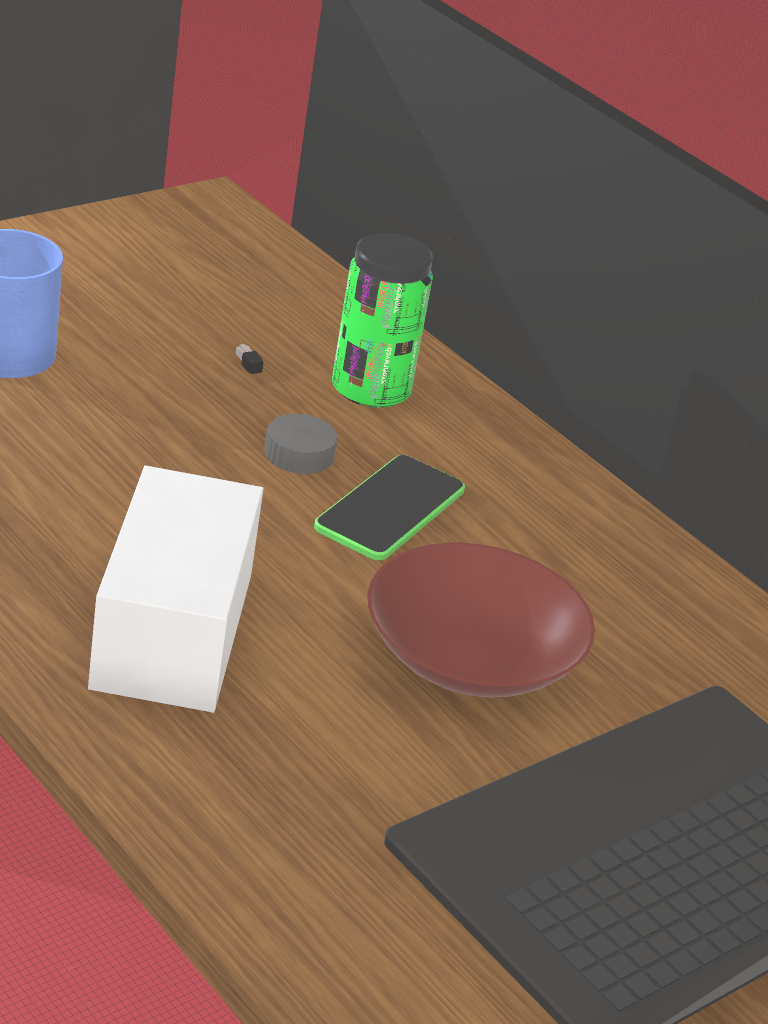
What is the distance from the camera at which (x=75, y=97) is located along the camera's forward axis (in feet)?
7.119

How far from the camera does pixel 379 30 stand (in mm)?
2093

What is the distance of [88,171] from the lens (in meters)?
2.233

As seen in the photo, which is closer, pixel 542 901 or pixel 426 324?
pixel 542 901

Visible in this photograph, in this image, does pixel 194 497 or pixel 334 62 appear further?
pixel 334 62

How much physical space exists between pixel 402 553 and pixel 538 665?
13.5cm

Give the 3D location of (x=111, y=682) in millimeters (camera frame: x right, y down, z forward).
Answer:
(-193, 121, 1484)

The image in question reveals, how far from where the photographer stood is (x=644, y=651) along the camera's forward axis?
162.5cm

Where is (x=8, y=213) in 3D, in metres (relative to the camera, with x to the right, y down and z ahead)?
(-0.394, -0.313, 2.197)

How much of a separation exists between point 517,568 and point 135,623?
0.330m

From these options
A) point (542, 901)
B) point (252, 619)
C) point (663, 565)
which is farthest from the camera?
point (663, 565)

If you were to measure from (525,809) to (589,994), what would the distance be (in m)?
0.166

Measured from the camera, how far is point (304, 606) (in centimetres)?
160.7

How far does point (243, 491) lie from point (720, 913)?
0.470 metres

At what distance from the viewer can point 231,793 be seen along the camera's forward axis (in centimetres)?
142.5

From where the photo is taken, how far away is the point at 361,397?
1.846 metres

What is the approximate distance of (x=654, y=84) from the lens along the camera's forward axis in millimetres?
4328
